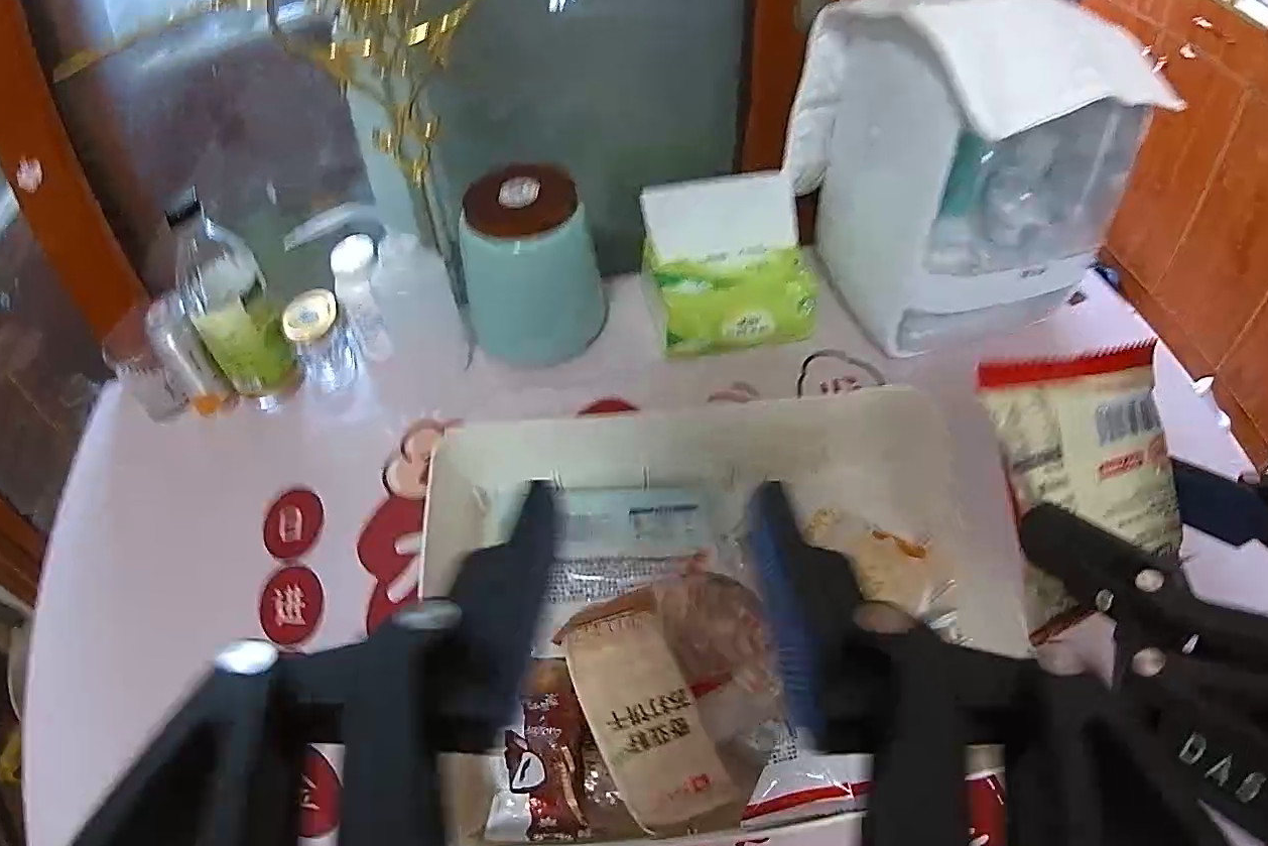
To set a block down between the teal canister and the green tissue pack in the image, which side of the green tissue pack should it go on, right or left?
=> Left.
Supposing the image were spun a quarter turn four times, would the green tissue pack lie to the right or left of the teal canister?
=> Right.
